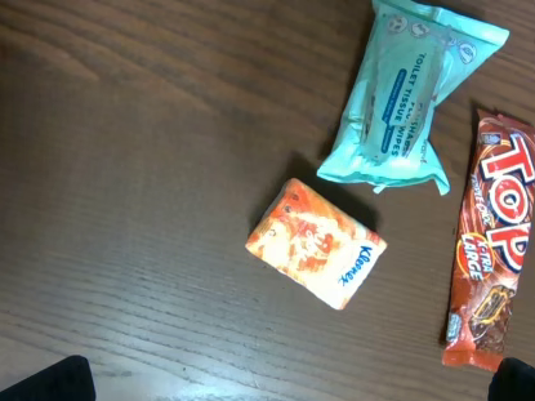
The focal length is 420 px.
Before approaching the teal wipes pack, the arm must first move 82 mm right and 64 mm up.
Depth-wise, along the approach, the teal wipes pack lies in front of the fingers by 195 mm.
